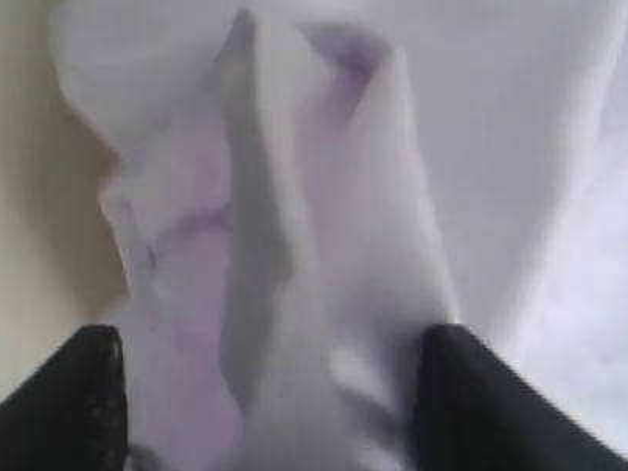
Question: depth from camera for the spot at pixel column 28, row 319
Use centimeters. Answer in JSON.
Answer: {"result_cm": 22.1}

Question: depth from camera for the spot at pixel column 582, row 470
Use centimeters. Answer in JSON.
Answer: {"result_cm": 8.2}

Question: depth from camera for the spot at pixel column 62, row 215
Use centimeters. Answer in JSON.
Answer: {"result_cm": 22.7}

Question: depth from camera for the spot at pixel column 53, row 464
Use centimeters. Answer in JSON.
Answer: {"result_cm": 8.5}

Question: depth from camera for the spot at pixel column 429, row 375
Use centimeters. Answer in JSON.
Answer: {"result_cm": 11.4}

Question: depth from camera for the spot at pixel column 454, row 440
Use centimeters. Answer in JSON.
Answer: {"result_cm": 10.4}

